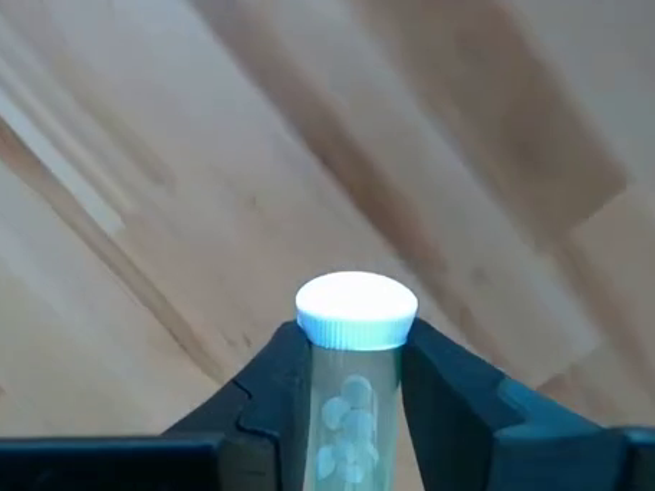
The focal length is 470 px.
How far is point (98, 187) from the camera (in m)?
0.185
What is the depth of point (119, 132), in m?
0.179
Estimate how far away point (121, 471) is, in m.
0.034
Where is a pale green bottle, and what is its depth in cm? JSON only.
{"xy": [348, 417], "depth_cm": 10.0}
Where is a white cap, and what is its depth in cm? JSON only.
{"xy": [356, 312], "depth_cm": 9.5}
